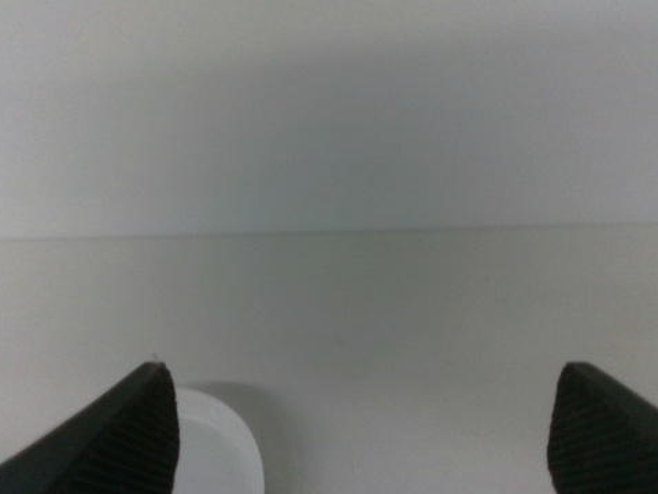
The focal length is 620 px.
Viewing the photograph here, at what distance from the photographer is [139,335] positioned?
0.531 metres

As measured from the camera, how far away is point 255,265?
58.5 centimetres

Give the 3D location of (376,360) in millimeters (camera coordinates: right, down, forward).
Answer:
(36, 85, 466)

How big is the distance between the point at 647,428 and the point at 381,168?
465 mm

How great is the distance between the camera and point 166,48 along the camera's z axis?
20.29 inches

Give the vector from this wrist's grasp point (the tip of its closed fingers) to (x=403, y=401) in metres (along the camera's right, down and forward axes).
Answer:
(0.046, 0.074, 0.312)

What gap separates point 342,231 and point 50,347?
0.281m

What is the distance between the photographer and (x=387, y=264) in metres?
0.554

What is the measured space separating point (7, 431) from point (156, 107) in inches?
11.44

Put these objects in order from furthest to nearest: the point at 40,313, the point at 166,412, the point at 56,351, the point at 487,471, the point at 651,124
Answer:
the point at 40,313, the point at 56,351, the point at 651,124, the point at 487,471, the point at 166,412

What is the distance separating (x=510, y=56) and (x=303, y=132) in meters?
0.179

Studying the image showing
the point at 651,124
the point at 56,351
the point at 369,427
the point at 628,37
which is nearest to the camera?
the point at 369,427

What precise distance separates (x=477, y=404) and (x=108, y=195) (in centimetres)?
41.4

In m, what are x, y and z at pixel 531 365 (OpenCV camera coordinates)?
(0.141, 0.083, 0.434)

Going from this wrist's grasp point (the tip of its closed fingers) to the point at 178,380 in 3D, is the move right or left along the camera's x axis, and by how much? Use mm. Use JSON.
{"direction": "left", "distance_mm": 123}

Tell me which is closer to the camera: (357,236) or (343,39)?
(343,39)

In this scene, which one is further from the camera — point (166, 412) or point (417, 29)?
point (417, 29)

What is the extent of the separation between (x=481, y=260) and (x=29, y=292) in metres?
0.435

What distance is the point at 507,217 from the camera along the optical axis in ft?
1.812

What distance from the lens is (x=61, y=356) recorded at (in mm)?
525

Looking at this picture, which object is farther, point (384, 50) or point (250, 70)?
point (250, 70)

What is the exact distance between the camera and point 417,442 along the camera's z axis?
1.319ft

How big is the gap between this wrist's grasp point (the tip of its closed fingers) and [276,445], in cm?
31.6

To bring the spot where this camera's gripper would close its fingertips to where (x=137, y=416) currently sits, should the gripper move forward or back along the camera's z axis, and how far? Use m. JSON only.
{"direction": "back", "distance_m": 0.019}

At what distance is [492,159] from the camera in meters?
0.521

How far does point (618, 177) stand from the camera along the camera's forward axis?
0.510 metres

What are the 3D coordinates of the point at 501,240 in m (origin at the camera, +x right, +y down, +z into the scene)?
(0.153, -0.005, 0.553)
